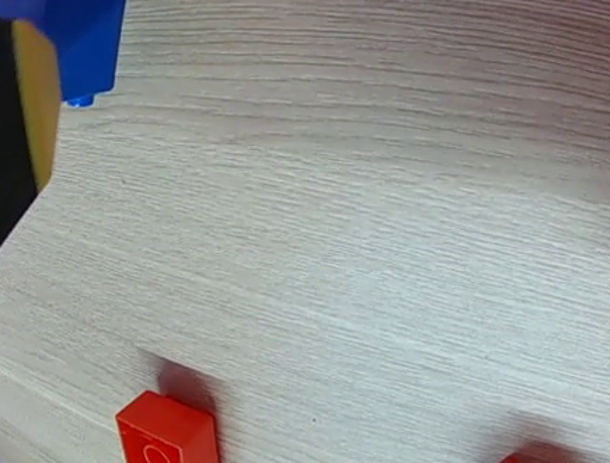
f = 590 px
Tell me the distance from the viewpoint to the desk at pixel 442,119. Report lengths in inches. 5.2 in
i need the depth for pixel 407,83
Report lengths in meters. 0.134 m
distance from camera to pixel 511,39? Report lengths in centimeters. 12.0 cm
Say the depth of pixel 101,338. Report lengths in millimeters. 223 mm
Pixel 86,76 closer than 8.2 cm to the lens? no
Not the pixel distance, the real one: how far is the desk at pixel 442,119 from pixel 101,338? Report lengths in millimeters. 160 mm
